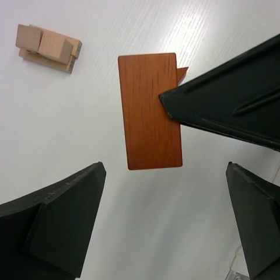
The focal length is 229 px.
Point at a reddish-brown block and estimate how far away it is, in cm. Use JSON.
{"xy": [150, 111], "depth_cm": 11.7}
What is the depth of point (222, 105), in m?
0.109
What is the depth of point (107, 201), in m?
0.366
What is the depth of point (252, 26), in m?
0.365
